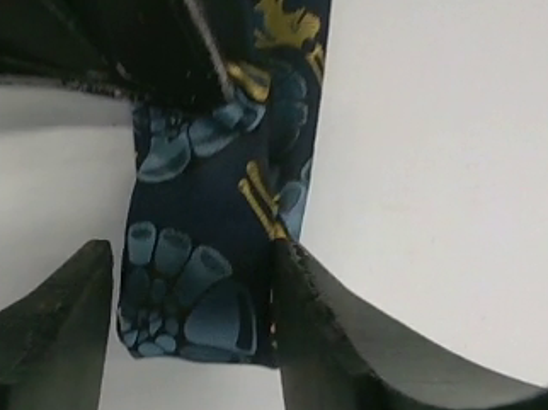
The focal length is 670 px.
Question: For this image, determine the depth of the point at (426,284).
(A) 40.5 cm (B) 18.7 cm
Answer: (B) 18.7 cm

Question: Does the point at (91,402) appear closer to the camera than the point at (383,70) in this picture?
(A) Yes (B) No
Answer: (A) Yes

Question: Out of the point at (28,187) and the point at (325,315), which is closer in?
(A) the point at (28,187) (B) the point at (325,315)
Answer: (B) the point at (325,315)

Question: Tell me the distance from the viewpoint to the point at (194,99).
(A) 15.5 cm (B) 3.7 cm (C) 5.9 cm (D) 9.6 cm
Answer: (A) 15.5 cm

